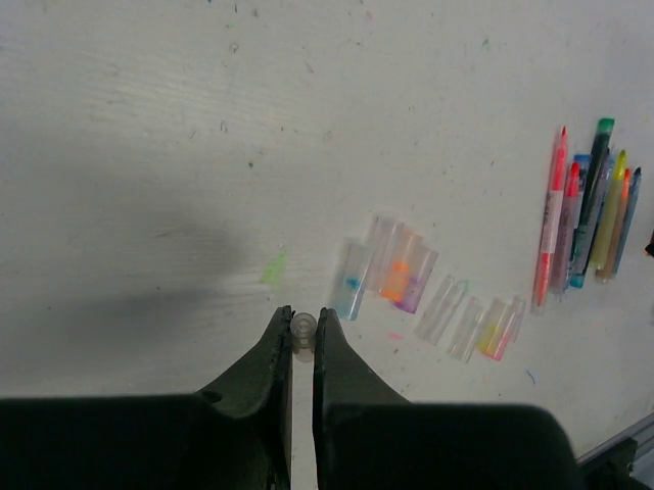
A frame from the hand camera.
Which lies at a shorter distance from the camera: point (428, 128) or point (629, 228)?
Point (428, 128).

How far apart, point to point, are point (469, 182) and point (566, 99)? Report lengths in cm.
11.2 cm.

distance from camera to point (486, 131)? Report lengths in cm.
24.3 cm.

